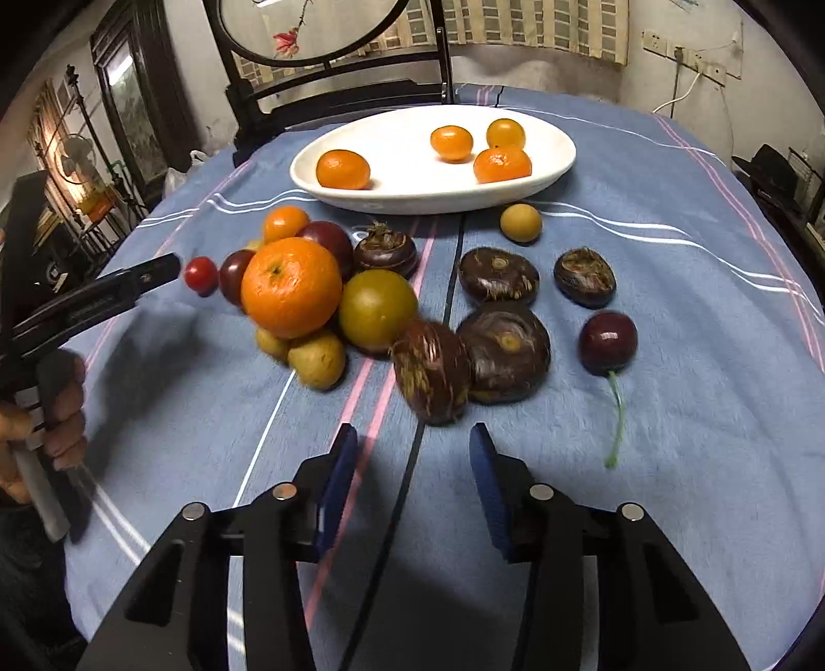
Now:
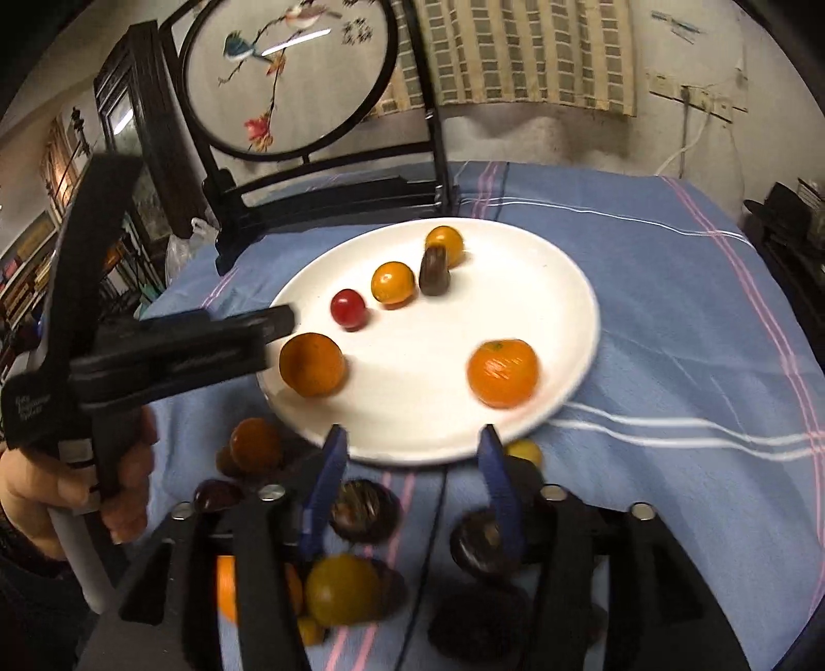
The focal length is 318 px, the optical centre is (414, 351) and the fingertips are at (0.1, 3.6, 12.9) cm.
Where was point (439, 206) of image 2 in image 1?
[444, 99]
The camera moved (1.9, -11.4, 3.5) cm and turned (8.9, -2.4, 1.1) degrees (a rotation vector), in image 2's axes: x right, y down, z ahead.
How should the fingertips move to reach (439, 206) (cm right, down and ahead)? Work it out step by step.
In image 1: (444, 99)
Lens distortion: too large to triangulate
Estimated depth ≈ 31.1 cm
Right of the camera ≈ 2.6 cm
Down from the camera ≈ -15.3 cm
From the fingertips = (right, down, depth) − fingertips = (2.6, -15.3, 31.1) − (0.1, 3.6, 12.9) = (2.5, -18.9, 18.2) cm
Between the fingers? no
